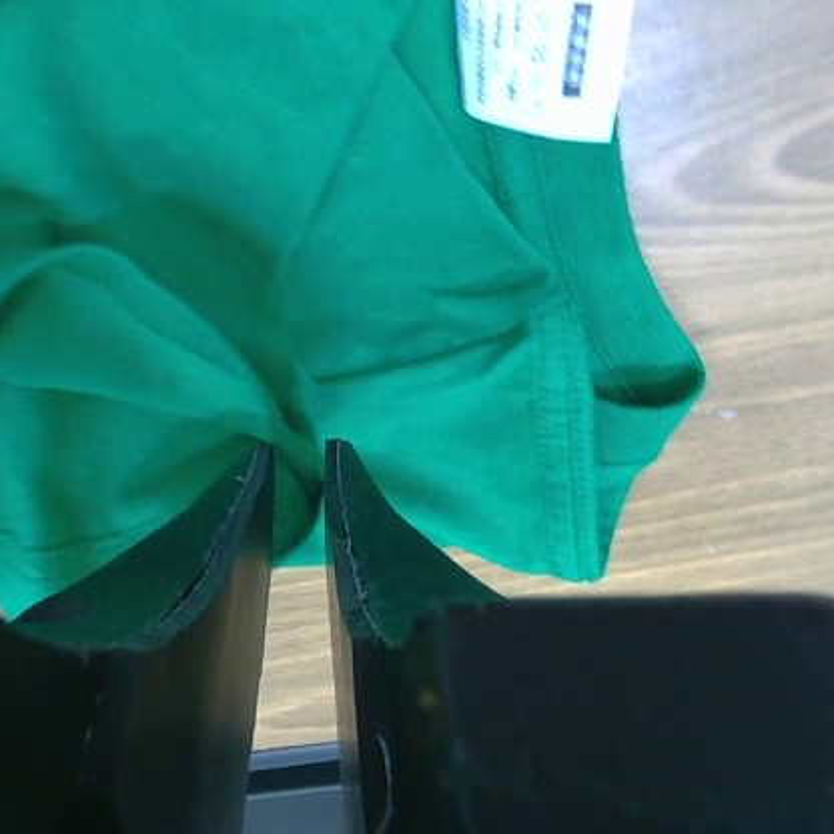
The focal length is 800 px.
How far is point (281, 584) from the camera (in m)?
0.235
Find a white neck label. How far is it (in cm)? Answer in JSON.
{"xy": [546, 13], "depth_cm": 13.2}
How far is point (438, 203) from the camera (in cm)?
16.0
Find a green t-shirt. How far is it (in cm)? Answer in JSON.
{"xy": [91, 183], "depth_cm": 15.3}
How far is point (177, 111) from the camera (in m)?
0.146
